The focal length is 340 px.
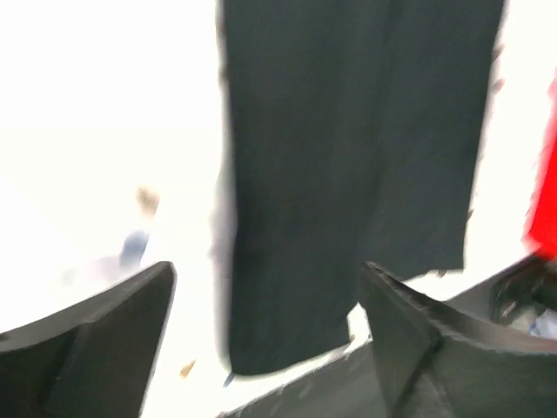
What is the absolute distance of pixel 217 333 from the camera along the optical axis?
0.672 ft

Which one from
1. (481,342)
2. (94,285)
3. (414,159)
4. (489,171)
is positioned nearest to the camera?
(481,342)

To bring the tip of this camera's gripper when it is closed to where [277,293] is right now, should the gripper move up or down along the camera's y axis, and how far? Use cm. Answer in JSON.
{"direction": "down", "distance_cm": 2.8}

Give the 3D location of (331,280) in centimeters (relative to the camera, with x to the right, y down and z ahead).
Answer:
(3.3, 4.9, 23.9)

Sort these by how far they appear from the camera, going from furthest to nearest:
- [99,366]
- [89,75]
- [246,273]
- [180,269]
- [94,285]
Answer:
[246,273], [180,269], [94,285], [89,75], [99,366]

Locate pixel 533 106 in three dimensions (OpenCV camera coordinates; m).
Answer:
(0.245, -0.104, 0.330)

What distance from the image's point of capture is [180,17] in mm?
146

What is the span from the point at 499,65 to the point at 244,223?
0.26m

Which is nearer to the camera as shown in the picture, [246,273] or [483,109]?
[246,273]

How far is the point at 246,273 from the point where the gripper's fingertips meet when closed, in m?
0.06

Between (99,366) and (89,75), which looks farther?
(89,75)

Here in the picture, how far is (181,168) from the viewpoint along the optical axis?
16.5 centimetres

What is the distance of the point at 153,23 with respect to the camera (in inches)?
5.56

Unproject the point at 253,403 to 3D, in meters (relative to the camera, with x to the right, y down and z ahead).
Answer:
(-0.021, 0.135, 0.236)

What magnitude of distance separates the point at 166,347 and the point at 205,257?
5.6cm

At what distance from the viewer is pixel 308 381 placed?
26.1 centimetres

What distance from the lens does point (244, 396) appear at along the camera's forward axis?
0.23m

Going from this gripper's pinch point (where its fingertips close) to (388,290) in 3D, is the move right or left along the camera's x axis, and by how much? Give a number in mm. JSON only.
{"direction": "right", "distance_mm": 42}

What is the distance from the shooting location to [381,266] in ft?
0.88

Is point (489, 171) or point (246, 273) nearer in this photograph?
point (246, 273)

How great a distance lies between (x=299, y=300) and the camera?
230 millimetres

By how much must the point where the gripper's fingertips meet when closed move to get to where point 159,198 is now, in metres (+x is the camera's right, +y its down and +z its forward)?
(-0.052, -0.031, 0.016)

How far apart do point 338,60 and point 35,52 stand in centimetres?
14.2

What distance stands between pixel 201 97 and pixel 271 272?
0.355 ft

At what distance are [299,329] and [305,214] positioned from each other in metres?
0.09

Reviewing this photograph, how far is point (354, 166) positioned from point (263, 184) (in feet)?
0.22

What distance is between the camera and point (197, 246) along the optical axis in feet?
0.60
